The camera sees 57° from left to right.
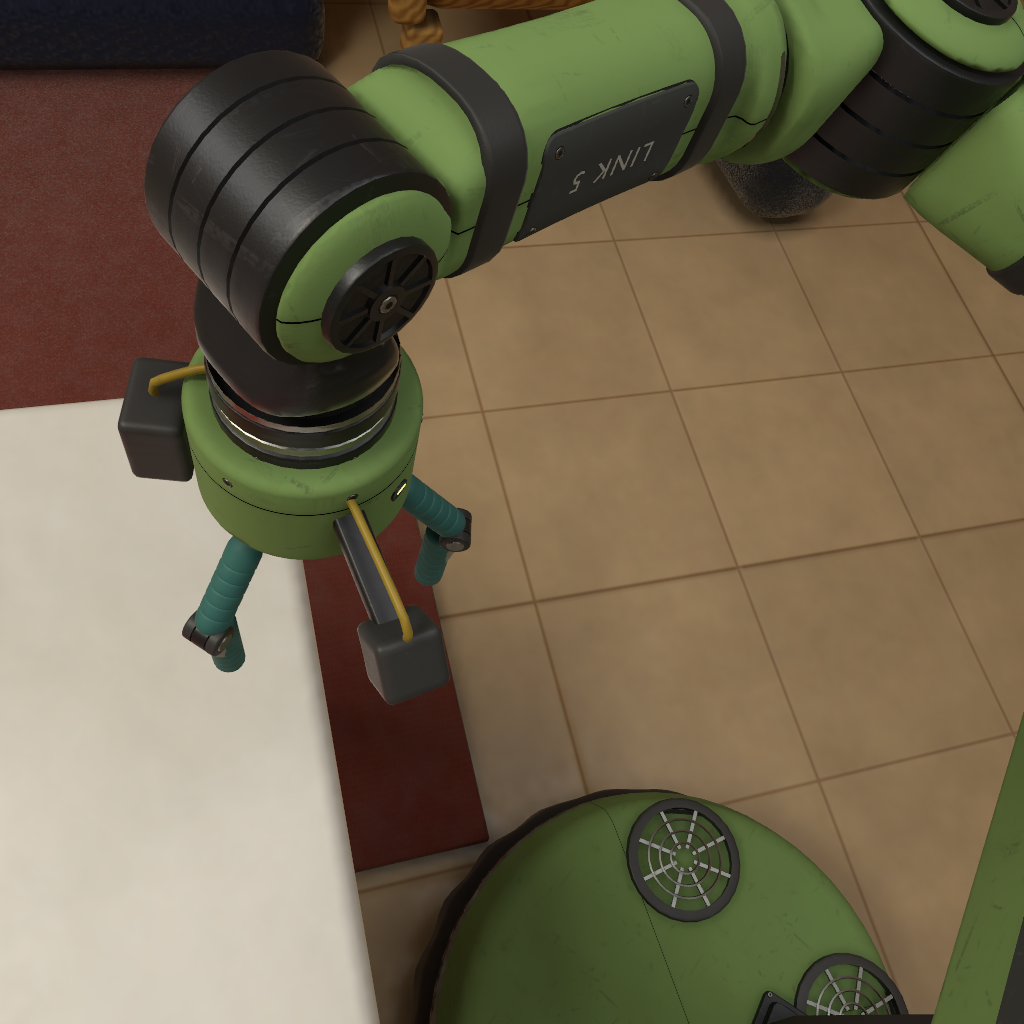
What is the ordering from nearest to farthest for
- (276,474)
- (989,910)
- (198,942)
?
(276,474) → (989,910) → (198,942)

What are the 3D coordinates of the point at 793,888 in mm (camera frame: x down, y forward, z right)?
(443, 1119, 331)

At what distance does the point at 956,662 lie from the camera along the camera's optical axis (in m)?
1.580

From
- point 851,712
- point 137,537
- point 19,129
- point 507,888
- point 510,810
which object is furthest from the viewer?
point 19,129

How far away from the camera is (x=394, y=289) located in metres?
0.247

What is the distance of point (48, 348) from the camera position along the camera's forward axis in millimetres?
1527

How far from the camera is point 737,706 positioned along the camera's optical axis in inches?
57.97

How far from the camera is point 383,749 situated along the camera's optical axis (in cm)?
132.7

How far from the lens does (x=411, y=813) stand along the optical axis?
4.245ft

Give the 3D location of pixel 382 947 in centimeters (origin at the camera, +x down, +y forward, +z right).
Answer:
(56.1, 122.6, -16.7)

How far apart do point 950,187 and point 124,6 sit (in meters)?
1.778

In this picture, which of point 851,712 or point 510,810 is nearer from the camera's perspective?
point 510,810

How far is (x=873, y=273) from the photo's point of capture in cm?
198.3

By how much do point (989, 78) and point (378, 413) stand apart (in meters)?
0.267

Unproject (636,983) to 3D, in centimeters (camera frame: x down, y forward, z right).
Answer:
(51.4, 103.8, 13.6)

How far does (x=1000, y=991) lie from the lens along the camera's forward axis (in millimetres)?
390

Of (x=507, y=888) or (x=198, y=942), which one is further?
(x=507, y=888)

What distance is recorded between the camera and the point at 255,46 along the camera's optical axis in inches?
72.66

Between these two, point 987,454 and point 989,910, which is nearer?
point 989,910

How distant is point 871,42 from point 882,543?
1.432 metres

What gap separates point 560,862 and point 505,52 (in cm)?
97.3

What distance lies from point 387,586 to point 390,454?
46 mm

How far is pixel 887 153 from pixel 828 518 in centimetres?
135.1
